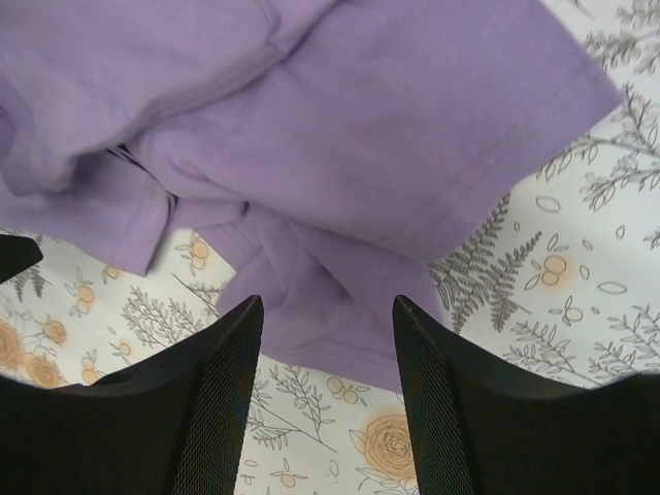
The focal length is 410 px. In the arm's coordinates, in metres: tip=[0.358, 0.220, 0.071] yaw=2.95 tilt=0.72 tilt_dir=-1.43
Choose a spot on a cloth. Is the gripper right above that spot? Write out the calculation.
Cloth: pixel (382, 139)
Spot straight below the gripper: (352, 277)
Error right in the picture: about 0.015 m
Error up in the picture: about 0.060 m
Picture right, in the arm's axes = (cos(yaw), sin(yaw)) = (cos(2.95), sin(2.95)) = (-0.982, 0.190)
Picture up, in the arm's axes = (-sin(yaw), cos(yaw)) = (-0.190, -0.982)
Move = error right * picture right + error up * picture up = 0.015 * (-0.982, 0.190) + 0.060 * (-0.190, -0.982) = (-0.026, -0.056) m
Goal = tip + move = (0.358, 0.220) + (-0.026, -0.056) = (0.332, 0.164) m
Distance to move = sqrt((-0.026)^2 + (-0.056)^2) = 0.062 m
Lined up (within 0.02 m)? 0.062 >= 0.02, so no
